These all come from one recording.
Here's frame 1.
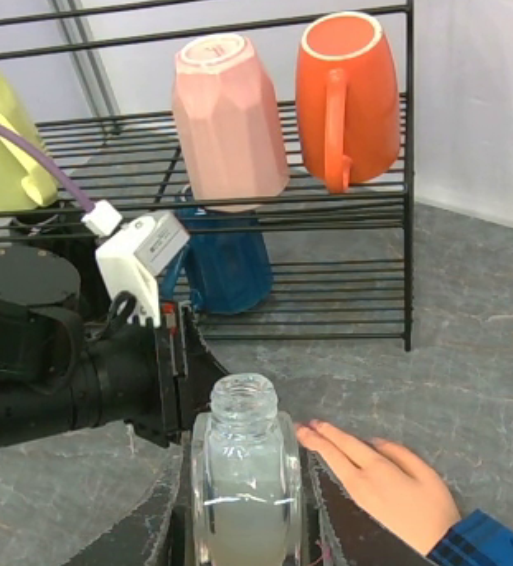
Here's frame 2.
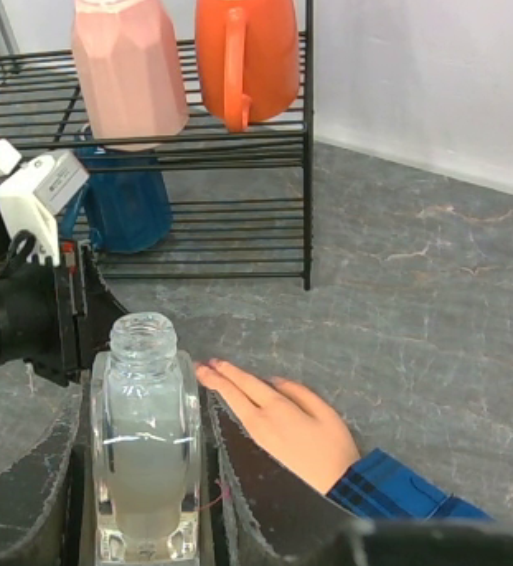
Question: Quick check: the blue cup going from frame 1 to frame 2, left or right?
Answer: left

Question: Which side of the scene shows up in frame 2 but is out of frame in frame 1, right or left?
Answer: right

